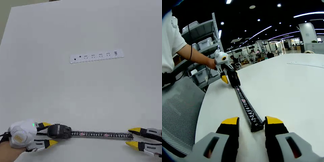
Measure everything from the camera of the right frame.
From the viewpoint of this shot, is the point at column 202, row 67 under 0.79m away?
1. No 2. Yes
1
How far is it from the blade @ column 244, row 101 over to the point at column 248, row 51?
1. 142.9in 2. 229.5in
2
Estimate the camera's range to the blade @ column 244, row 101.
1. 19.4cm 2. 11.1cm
1
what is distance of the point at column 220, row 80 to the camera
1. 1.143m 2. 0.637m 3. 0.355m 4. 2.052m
2
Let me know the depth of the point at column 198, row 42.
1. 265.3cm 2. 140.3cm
2
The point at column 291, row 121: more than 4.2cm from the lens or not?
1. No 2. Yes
2
